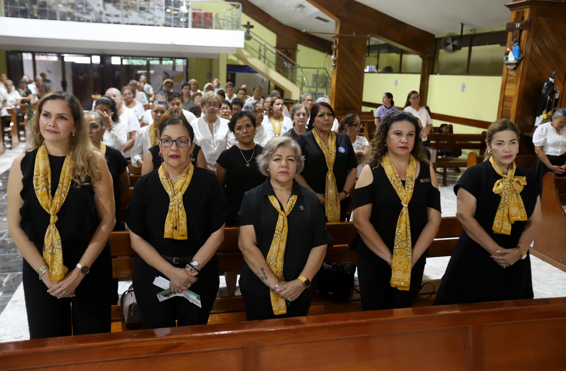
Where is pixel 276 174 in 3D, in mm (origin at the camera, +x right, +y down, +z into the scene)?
(-30, -53, 2213)

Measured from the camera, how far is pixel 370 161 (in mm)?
2459

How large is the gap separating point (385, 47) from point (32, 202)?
55.9 ft

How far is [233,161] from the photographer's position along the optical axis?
3.29 meters

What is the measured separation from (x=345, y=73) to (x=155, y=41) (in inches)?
212

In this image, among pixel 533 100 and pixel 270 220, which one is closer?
pixel 270 220

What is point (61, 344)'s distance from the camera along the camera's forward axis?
156cm

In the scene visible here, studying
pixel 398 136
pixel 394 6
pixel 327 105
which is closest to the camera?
pixel 398 136

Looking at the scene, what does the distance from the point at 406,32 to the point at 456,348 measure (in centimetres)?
1307

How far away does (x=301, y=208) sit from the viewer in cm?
219

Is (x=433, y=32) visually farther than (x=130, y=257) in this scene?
Yes

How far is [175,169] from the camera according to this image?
2.18 metres

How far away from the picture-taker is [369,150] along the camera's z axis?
2.53 m

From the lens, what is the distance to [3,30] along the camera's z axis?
1225 cm

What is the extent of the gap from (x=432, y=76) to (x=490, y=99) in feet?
9.64

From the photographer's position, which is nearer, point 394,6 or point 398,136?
point 398,136

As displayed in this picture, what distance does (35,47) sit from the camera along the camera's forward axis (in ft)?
49.3

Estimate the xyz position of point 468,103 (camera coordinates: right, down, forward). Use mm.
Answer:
(4831, -2129, 12227)

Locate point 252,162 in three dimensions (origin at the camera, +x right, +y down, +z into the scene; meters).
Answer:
(-0.22, -0.16, 3.31)

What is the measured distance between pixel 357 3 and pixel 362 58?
4.71 feet

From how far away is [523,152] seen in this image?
7.68 metres

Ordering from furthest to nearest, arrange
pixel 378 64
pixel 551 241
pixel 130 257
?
pixel 378 64 → pixel 551 241 → pixel 130 257

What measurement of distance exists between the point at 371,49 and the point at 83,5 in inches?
421
